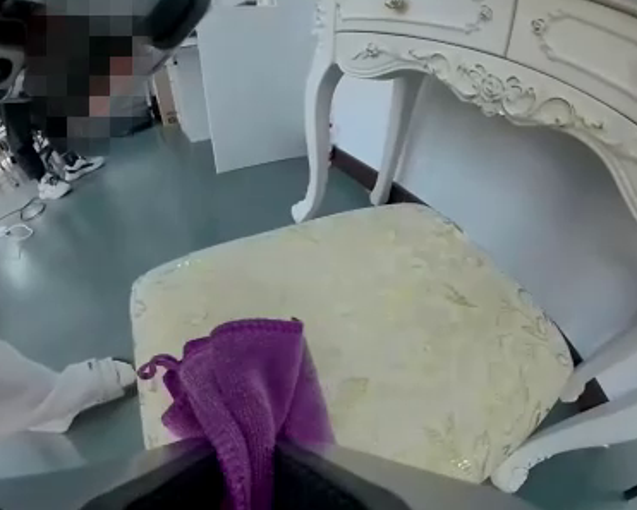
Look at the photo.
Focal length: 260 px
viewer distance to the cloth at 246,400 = 89 mm
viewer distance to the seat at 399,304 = 190 mm
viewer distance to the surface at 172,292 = 170 mm
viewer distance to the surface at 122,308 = 623 mm
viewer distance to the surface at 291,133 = 1368 mm
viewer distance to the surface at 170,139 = 1680 mm
